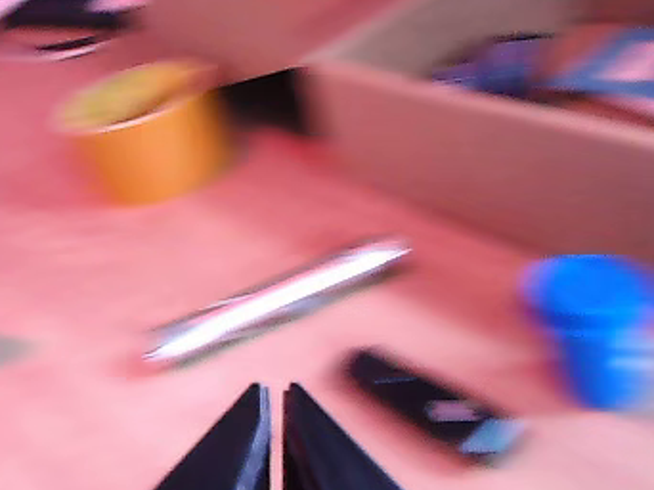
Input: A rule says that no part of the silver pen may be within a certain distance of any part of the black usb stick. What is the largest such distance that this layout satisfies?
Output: Around 4 centimeters.
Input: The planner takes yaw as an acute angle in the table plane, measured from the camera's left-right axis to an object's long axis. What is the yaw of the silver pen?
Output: Around 22 deg.
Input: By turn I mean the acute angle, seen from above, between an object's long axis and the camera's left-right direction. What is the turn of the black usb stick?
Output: Around 45 deg.
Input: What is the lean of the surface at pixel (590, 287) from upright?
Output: Around 88 deg.
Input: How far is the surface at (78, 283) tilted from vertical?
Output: Around 90 deg.
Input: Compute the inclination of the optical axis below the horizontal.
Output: Around 34 deg.
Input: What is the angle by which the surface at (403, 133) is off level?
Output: Around 88 deg.
